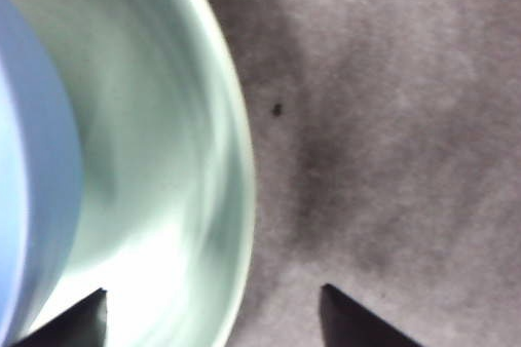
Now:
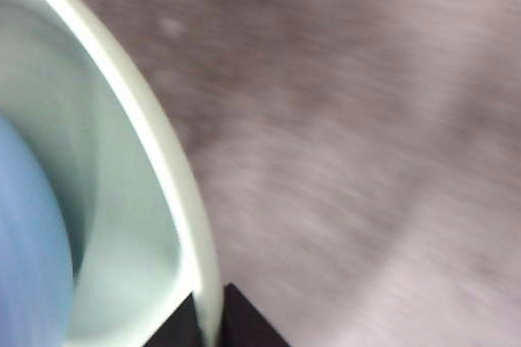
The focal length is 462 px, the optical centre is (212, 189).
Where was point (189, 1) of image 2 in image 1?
out of view
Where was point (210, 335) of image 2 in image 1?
moved
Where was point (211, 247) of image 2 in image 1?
moved
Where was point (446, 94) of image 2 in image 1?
out of view
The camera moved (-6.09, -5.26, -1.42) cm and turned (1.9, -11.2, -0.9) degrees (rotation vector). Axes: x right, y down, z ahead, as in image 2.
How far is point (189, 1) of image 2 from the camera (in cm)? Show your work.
Match in image 1: out of view, so can't triangulate
Depth by eye ~ 18.4 cm
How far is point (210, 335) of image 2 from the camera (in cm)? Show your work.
Match in image 1: it moved, so can't triangulate
Depth by eye ~ 10.2 cm
